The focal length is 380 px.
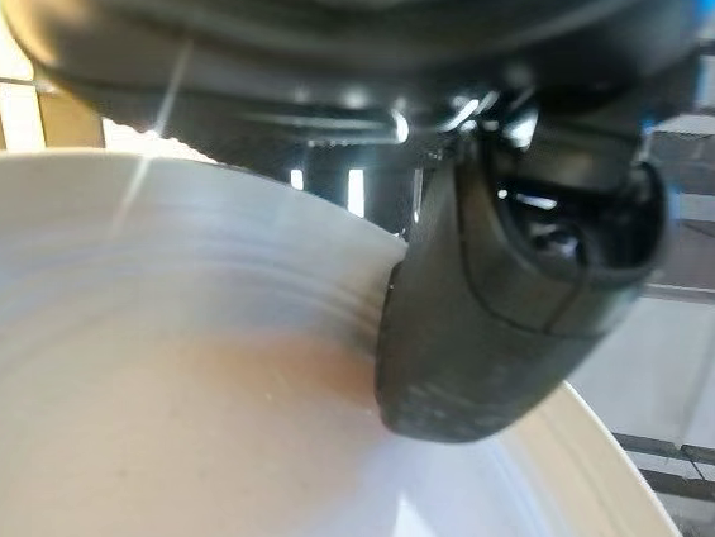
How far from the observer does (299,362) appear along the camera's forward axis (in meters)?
0.116

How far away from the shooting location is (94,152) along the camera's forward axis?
4.46 inches

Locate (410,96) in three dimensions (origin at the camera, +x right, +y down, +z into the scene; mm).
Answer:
(10, -32, 72)

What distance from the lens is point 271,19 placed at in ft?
0.301

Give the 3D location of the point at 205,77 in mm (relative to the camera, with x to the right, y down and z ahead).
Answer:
(-35, -44, 92)

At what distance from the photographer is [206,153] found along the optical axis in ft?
0.316

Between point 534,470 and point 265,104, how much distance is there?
0.401 ft

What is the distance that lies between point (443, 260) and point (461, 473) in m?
0.073

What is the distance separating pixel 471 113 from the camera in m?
0.064

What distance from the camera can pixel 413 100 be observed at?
0.072 metres

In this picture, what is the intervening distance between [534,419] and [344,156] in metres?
0.094

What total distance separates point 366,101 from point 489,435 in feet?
0.346

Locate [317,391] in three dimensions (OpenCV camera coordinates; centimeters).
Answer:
(-1.2, 3.8, 11.9)

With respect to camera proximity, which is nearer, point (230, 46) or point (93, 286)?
point (230, 46)

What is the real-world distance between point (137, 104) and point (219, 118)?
1.8 centimetres

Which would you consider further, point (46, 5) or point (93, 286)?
point (93, 286)

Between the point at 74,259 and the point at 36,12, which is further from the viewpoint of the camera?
the point at 74,259

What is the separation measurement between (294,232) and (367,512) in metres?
0.096

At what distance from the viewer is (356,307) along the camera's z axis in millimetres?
106

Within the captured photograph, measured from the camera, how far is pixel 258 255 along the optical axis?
10.6 cm

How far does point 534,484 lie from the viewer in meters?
0.108
